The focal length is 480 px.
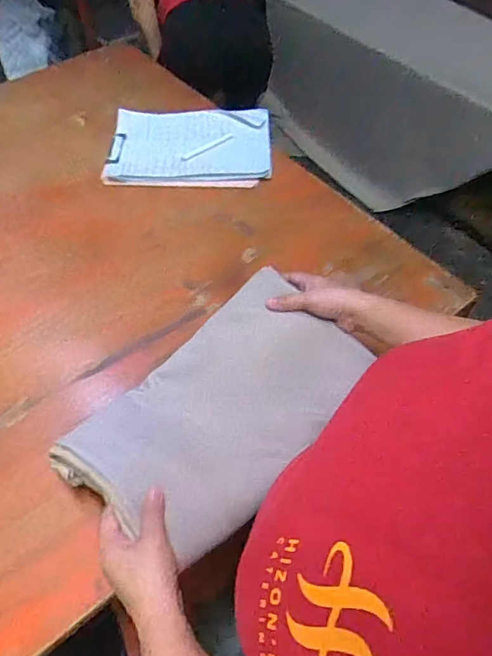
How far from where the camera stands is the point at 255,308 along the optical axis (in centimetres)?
65.6

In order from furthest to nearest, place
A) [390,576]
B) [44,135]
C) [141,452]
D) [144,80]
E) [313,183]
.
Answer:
[144,80] > [44,135] > [313,183] > [141,452] > [390,576]

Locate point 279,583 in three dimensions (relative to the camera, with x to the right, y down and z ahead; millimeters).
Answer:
(18, 132, 247)

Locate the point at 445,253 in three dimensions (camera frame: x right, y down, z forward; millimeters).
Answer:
(880, -329, 2110)

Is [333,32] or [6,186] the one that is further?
[333,32]

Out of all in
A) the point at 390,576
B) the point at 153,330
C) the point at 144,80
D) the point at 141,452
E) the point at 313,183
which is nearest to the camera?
the point at 390,576

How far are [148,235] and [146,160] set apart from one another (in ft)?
0.663

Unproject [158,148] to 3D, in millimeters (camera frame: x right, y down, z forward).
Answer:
(-188, -384, 1026)

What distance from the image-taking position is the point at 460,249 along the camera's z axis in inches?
82.00

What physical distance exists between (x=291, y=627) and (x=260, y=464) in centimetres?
33.8

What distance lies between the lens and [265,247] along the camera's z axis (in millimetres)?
861

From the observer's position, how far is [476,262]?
2.060 metres

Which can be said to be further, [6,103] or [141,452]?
[6,103]

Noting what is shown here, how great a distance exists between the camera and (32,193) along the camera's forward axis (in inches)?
38.12

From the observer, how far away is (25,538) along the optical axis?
22.70 inches

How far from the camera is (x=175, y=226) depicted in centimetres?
92.1

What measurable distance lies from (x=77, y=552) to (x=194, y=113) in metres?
0.899

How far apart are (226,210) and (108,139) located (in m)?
0.378

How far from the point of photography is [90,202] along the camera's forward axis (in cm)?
94.6

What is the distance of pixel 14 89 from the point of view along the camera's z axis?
1152mm

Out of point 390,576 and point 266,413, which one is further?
point 266,413

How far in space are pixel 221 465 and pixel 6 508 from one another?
11.05 inches

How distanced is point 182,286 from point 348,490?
608 millimetres
